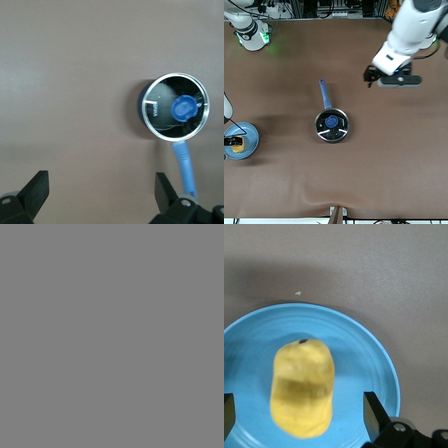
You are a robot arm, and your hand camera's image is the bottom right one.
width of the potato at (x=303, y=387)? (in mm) Roughly 56mm
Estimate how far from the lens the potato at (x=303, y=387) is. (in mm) Roughly 190mm
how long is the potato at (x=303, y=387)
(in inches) Roughly 3.5in
